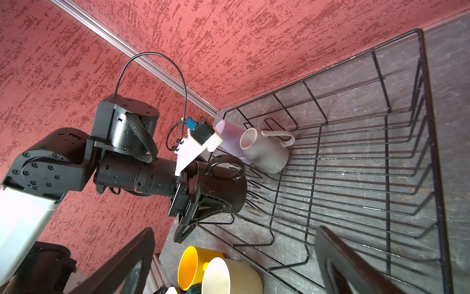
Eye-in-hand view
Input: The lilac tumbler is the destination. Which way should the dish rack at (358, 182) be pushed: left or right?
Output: Left
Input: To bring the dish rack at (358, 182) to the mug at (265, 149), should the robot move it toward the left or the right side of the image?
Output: Left
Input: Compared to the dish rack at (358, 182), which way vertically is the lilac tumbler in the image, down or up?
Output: Up
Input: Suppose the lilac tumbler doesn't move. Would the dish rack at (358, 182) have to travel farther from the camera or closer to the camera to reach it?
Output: Farther
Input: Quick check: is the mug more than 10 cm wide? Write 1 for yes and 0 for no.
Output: 0
